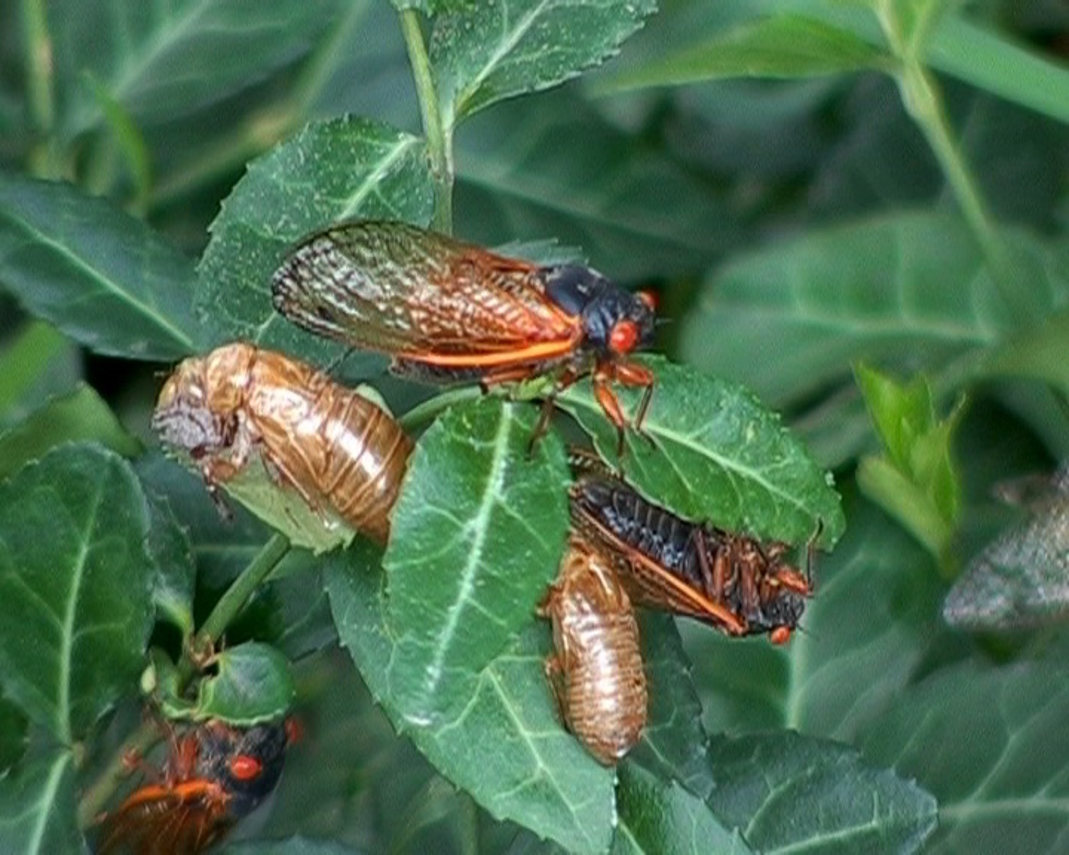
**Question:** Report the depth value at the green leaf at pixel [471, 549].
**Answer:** 0.260 m.

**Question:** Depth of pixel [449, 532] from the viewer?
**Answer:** 0.260 m.

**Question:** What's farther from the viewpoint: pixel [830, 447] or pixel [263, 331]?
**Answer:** Pixel [830, 447].

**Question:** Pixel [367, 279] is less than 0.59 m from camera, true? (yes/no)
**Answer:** Yes.

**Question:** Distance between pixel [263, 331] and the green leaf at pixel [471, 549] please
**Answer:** 0.040 m.

